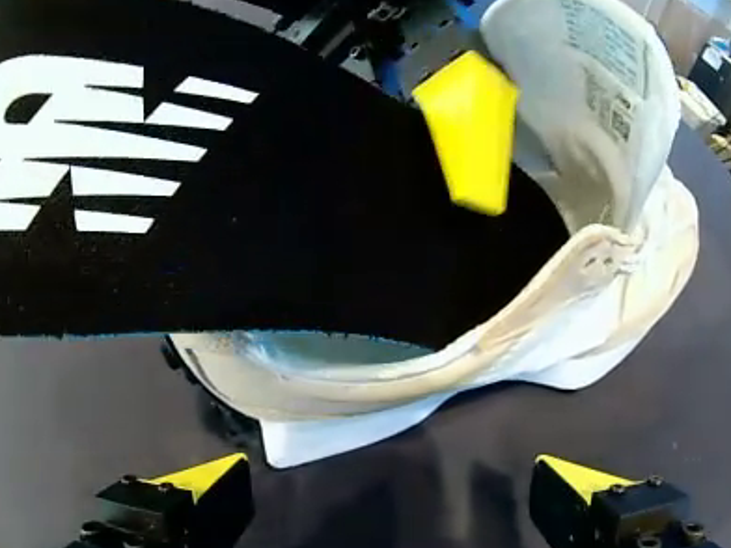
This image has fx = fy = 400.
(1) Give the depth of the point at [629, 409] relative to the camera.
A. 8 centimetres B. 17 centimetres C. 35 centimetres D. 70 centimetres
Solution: B.
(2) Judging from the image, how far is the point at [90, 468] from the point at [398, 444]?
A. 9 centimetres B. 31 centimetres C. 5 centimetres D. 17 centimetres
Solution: D.
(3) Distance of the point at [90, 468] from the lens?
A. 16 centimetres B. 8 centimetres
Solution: A.
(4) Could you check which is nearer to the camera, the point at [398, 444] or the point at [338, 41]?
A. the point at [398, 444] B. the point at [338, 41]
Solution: B.
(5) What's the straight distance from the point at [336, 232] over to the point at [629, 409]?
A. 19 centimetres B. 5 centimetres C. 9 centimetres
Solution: A.
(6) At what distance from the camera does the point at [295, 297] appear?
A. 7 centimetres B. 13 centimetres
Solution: A.
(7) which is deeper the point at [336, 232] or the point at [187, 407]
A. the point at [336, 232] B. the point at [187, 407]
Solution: B.
